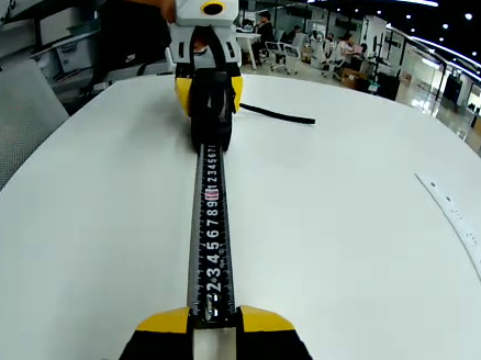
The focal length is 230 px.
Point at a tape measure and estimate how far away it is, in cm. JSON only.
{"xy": [212, 305], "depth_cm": 11.5}
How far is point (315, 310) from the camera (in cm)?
13.1
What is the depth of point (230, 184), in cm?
21.9
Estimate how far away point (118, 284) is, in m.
0.141
